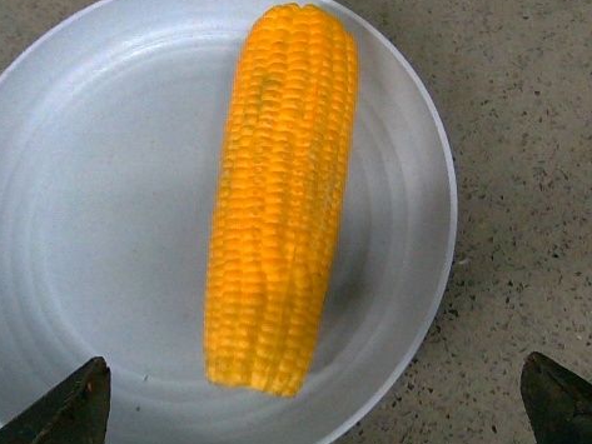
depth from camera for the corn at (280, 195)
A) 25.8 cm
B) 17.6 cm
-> B) 17.6 cm
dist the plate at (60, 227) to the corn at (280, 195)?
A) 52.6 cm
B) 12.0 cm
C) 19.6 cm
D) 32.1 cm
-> B) 12.0 cm
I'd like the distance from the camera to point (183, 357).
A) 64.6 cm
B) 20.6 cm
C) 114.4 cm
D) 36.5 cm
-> B) 20.6 cm
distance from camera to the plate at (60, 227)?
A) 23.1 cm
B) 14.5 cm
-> A) 23.1 cm
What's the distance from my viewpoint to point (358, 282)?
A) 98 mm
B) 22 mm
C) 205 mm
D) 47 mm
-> C) 205 mm
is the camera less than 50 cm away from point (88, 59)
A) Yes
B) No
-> A) Yes
